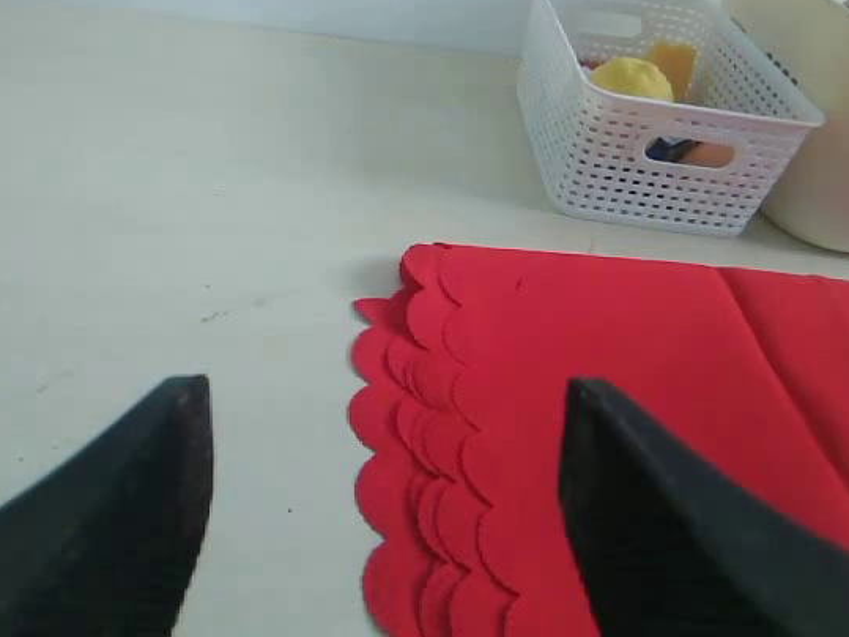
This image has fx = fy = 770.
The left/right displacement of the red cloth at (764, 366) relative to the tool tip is 0.190 m right.
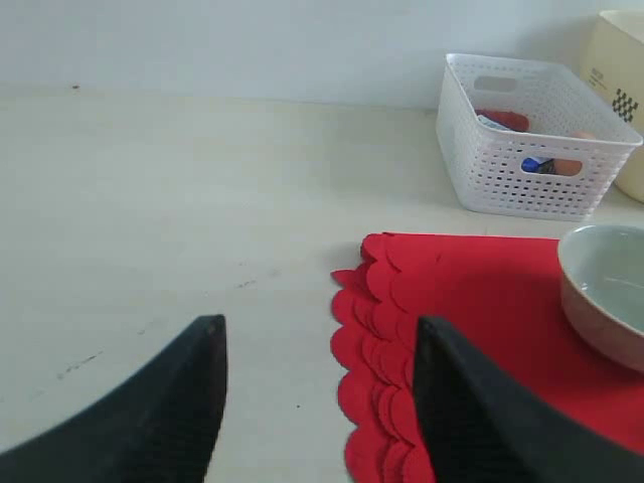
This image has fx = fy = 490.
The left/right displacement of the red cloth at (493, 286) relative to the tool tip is 0.134 m right.
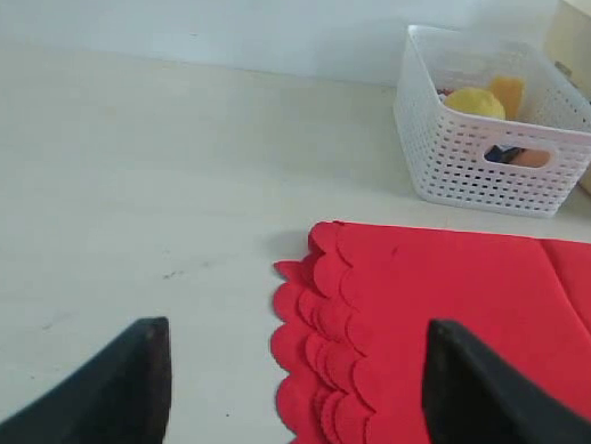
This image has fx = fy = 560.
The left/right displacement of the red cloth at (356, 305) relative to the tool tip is 0.037 m right.
